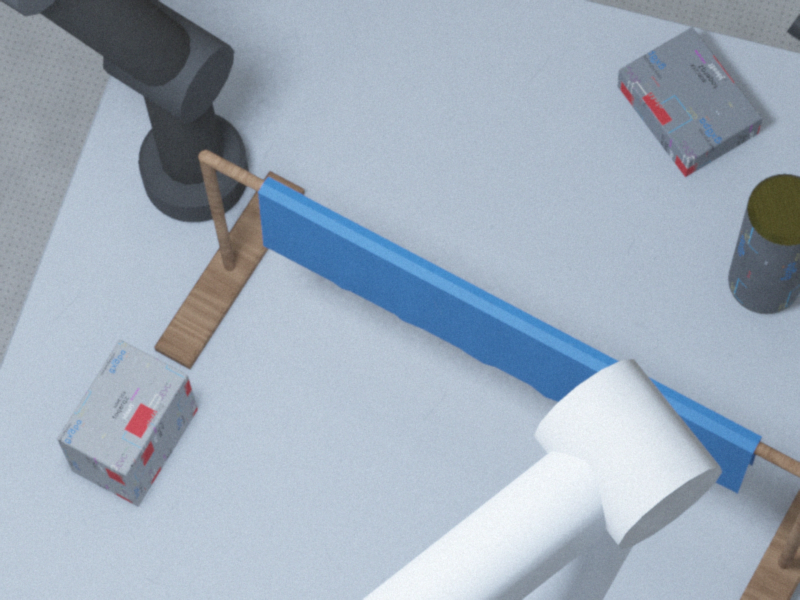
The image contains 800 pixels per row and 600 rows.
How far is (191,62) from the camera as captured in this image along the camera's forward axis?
1.607m

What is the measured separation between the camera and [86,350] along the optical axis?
5.788ft

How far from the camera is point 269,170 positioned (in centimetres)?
180.3

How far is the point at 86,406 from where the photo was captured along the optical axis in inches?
65.72

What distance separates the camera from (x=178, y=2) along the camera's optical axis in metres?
1.868

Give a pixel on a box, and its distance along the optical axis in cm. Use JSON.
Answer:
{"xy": [128, 422], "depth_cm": 166.4}

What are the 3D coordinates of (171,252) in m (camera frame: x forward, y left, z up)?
(1.791, 0.167, 0.035)

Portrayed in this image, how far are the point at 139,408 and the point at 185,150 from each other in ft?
0.618

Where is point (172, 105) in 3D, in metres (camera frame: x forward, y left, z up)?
(1.620, 0.150, 0.129)

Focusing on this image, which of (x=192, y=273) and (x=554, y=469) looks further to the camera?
(x=192, y=273)

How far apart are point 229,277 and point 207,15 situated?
0.222m

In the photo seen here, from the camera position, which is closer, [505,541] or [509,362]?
[505,541]

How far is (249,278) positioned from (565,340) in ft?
1.057

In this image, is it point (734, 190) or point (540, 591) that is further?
point (734, 190)

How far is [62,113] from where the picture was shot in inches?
109.31

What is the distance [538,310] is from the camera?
176.8 centimetres

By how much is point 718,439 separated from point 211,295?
16.62 inches

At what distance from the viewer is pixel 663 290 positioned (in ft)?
5.813
